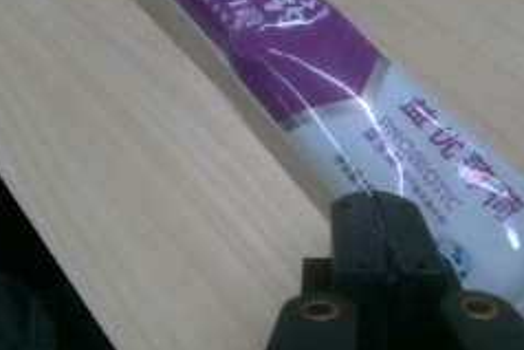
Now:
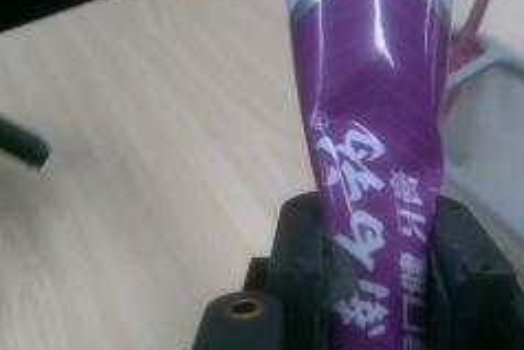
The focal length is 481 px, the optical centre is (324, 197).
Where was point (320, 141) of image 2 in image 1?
moved
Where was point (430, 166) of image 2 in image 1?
moved
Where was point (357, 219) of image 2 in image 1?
moved
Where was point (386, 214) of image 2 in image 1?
moved
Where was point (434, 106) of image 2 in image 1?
moved
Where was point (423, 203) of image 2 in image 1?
moved
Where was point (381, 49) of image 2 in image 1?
moved
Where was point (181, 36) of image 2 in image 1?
out of view
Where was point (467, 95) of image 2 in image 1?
out of view
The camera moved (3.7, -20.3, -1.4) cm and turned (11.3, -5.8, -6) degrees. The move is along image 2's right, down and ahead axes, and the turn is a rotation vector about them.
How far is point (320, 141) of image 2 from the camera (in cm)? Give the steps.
Same point in image 1: it moved, so can't triangulate
Estimated depth ≈ 8.8 cm
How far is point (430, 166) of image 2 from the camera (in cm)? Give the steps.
Same point in image 1: it moved, so can't triangulate
Estimated depth ≈ 8.9 cm
